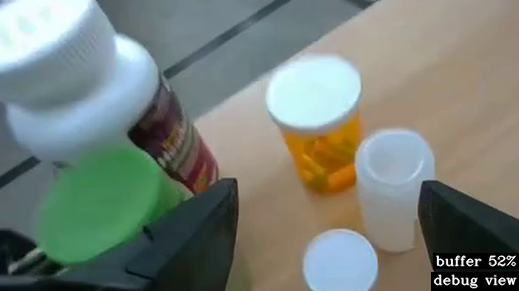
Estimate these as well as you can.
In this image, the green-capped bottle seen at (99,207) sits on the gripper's left.
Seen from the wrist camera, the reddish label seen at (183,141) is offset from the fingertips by seven centimetres left.
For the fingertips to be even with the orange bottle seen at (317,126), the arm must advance seven centimetres.
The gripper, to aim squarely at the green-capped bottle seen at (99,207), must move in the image down.
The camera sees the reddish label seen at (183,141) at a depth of nineteen centimetres.
